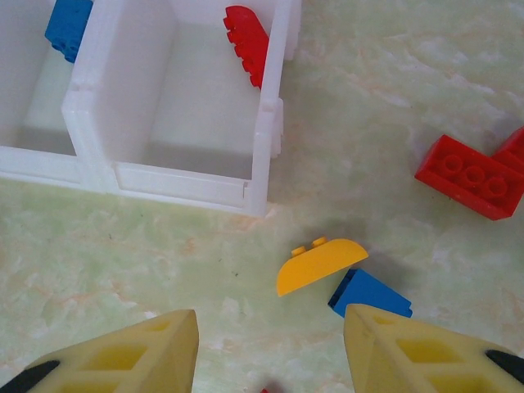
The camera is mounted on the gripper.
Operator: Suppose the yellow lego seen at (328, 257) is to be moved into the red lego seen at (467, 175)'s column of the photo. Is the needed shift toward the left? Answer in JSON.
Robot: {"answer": "no"}
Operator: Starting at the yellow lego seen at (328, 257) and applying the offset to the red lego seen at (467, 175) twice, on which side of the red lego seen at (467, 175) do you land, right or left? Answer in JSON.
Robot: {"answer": "right"}
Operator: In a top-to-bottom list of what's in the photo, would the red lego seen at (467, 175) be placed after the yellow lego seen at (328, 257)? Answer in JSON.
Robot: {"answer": "no"}
